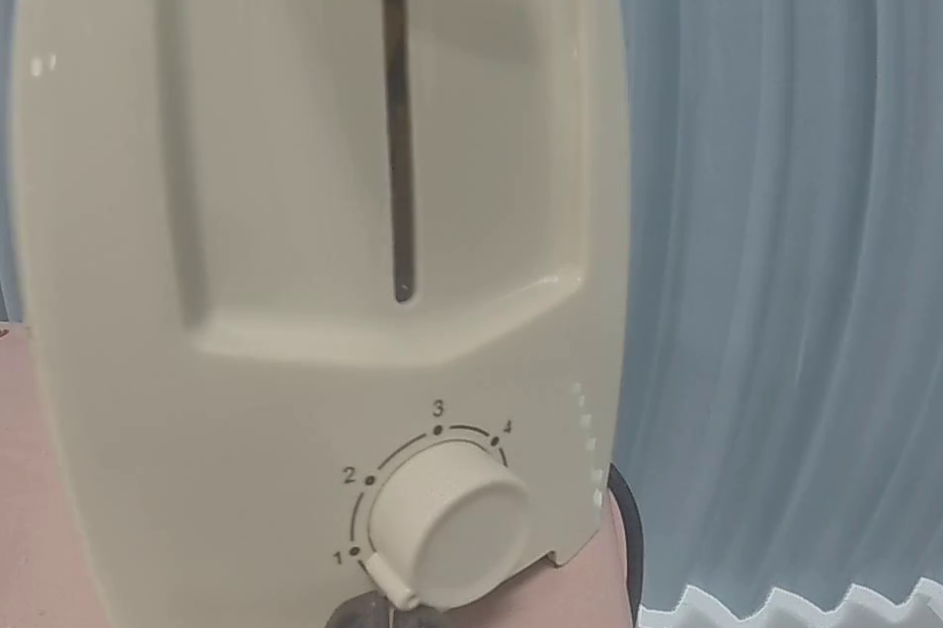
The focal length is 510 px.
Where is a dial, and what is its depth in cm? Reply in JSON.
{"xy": [445, 523], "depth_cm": 8.4}
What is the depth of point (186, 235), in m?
0.068
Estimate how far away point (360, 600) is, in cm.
8.8
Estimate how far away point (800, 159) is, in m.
0.601
